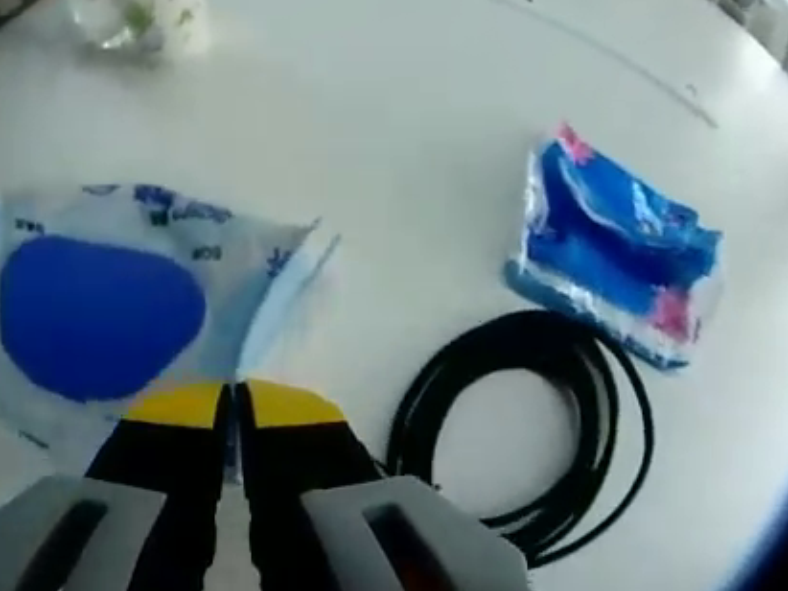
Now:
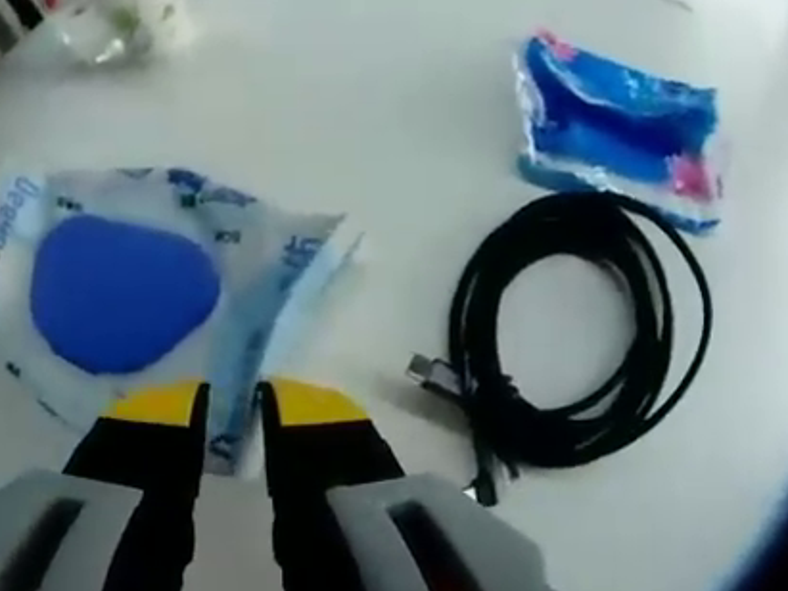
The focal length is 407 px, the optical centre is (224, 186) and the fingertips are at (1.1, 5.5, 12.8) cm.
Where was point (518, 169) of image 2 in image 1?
[504, 275]
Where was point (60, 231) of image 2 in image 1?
[22, 254]
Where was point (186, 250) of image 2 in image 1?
[166, 268]
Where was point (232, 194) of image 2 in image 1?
[207, 209]
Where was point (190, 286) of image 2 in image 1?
[174, 306]
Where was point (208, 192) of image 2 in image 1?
[180, 208]
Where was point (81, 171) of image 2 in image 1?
[47, 187]
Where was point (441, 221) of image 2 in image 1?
[415, 311]
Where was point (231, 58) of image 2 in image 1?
[240, 78]
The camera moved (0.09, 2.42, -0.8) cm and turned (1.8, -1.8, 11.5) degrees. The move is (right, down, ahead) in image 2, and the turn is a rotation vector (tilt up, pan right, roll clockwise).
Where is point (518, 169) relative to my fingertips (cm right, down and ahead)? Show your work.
In image 1: (504, 275)
Lens distortion: too large to triangulate
Depth ≈ 15.0 cm
Right of the camera ≈ 13.4 cm
Down from the camera ≈ -0.7 cm
Offset = (right, down, depth) − fingertips = (13.4, -0.7, 15.0) − (1.1, 5.5, 12.8) = (12.3, -6.2, 2.2) cm
Between the fingers? no
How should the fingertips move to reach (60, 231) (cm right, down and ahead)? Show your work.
In image 1: (22, 254)
Lens distortion: too large to triangulate
Depth ≈ 20.8 cm
Right of the camera ≈ -8.9 cm
Down from the camera ≈ 2.5 cm
Offset = (right, down, depth) − fingertips = (-8.9, 2.5, 20.8) − (1.1, 5.5, 12.8) = (-10.0, -3.0, 8.0) cm
Between the fingers? no
